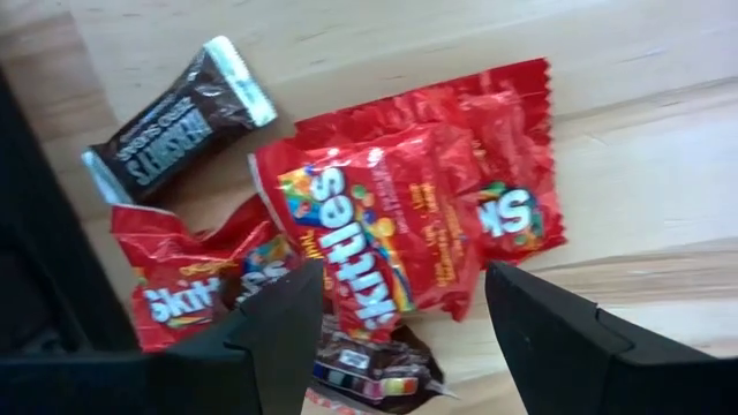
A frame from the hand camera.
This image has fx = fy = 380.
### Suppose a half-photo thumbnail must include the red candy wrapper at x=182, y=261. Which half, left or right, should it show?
left

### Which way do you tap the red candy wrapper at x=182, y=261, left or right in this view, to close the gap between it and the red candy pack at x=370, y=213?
right

